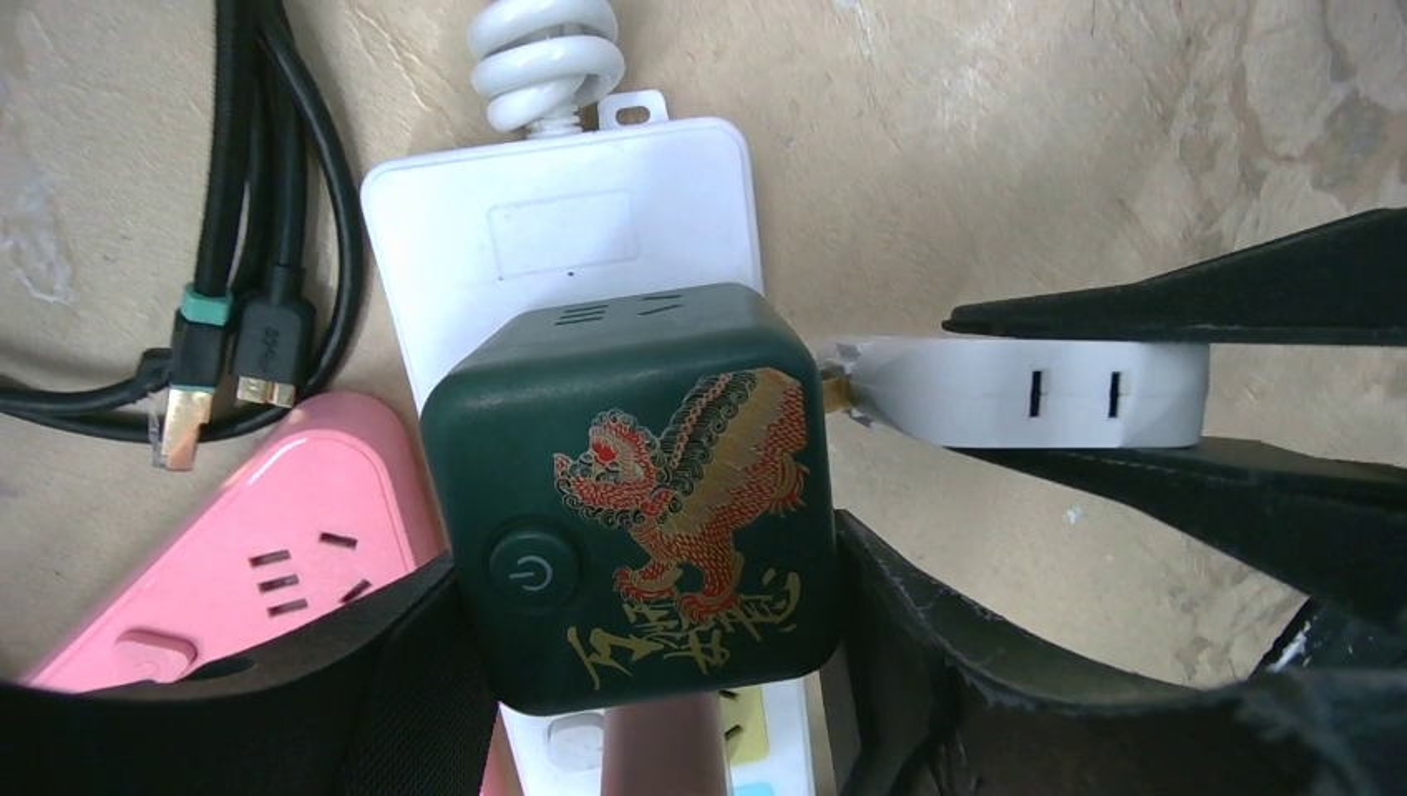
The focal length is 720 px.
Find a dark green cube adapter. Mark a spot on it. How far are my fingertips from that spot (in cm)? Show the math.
Where the fingertips would meet: pixel (676, 521), depth ≈ 14.8 cm
Dark green cube adapter: pixel (623, 427), depth ≈ 9.6 cm
Ahead = object depth − fingertip depth = 9.6 − 14.8 = -5.2 cm
Right of the fingertips ≈ -0.4 cm
Down from the fingertips ≈ -2.1 cm
Total distance = √(ahead² + right² + down²) = √((-5.2)² + (-0.4)² + (-2.1)²) = 5.6 cm
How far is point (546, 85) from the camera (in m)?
0.141
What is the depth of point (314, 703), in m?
0.068
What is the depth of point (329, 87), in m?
0.158
